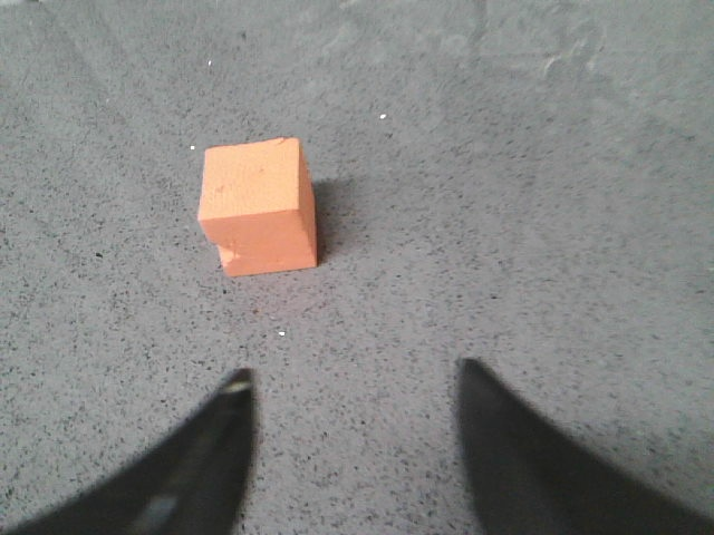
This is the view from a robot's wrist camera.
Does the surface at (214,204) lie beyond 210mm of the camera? Yes
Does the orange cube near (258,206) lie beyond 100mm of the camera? Yes
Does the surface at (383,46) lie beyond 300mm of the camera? Yes
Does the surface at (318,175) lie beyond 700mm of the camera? No
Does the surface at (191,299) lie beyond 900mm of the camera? No
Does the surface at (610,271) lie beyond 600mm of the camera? No
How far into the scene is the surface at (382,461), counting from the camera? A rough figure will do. 286mm
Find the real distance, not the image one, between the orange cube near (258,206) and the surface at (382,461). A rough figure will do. 154mm
